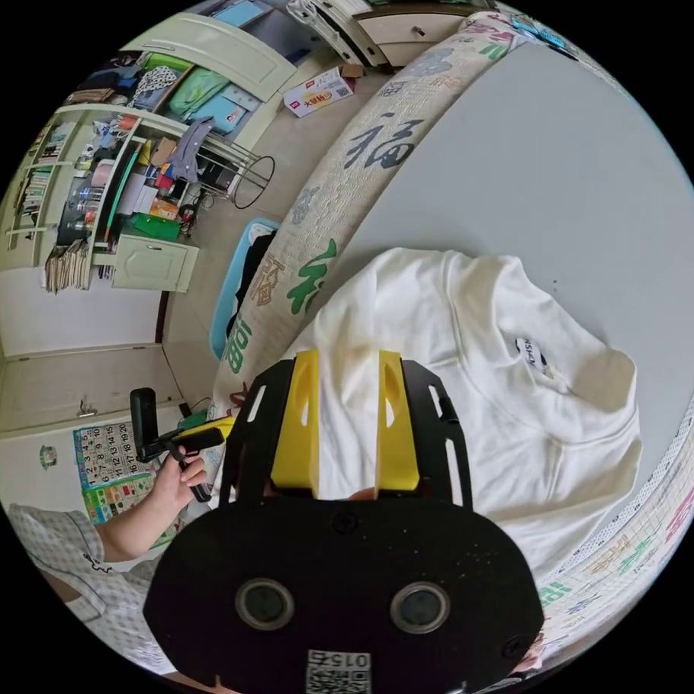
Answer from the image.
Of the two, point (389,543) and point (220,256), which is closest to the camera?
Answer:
Point (389,543)
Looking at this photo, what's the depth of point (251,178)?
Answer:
Approximately 109.1 centimetres
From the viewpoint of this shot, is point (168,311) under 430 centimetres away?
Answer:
Yes
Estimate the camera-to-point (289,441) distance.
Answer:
Approximately 6.9 centimetres
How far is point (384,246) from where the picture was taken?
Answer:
Approximately 19.5 centimetres
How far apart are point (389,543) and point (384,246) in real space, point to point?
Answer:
Approximately 21.5 centimetres
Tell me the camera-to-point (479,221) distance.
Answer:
Approximately 14.9 centimetres
